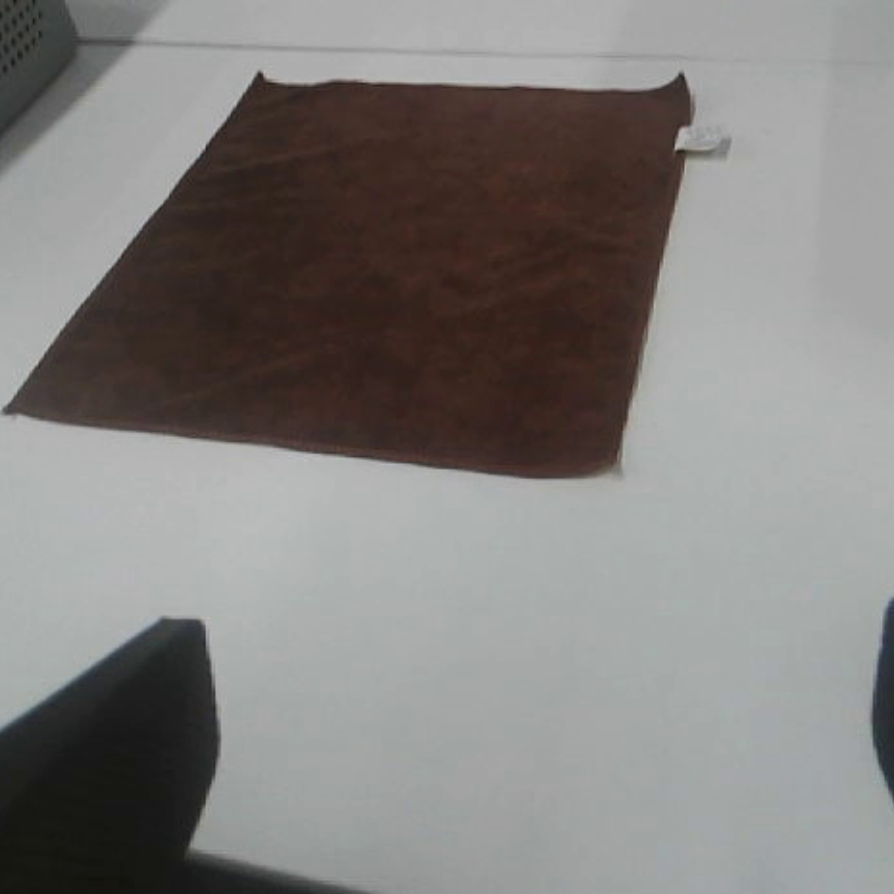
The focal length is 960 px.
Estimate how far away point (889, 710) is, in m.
0.117
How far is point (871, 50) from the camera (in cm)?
65.8
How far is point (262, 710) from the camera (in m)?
0.391
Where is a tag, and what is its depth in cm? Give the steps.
Position in the image: (698, 139)
Endpoints: (675, 138), (729, 138)
Span in the image = 729 - 675 = 54 px
True span: about 3.3 cm
Depth = focal length * true span / span in the image = 960 * 3.3 / 54 = 58.7 cm
